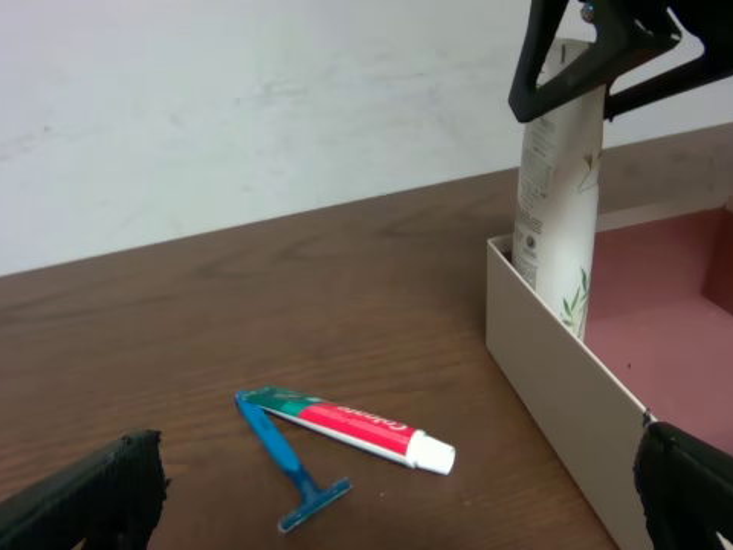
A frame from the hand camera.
> Nearer to camera: the spot at 665,399, or the spot at 400,203?
the spot at 665,399
> How far is the spot at 266,307 located from the spot at 368,109?
10.7 inches
> What is the distance between the camera and the spot at 709,492?
2.8 inches
> Please compute the straight-line distance between the spot at 631,503 and the spot at 136,193.
21.4 inches
> Estimate depth: the spot at 631,503.
8.2 inches
